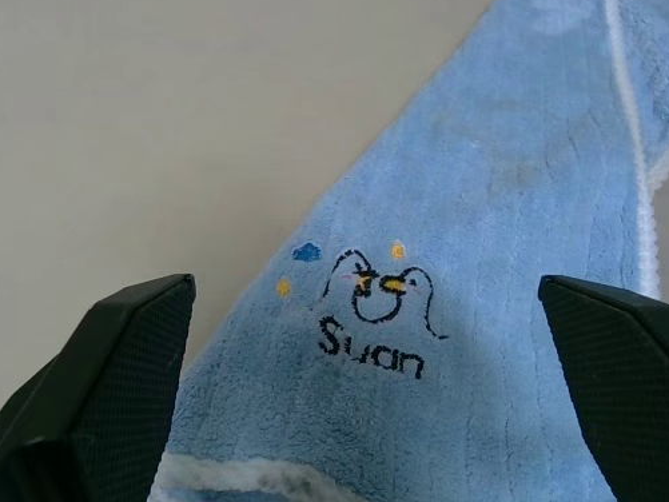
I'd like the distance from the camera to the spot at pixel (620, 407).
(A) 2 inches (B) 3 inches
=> B
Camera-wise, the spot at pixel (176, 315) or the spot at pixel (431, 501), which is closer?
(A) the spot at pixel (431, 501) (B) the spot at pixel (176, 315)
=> B
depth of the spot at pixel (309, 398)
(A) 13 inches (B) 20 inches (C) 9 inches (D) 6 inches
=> D
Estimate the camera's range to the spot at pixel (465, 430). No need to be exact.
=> 6 inches
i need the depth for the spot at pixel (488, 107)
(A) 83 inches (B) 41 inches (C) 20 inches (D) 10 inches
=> D
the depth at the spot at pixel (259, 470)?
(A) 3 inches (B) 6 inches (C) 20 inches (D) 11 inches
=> B
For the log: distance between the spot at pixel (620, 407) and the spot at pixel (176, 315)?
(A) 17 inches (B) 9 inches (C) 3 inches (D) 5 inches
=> C
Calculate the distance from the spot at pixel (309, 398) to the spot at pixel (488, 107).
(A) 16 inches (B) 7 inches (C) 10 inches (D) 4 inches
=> B
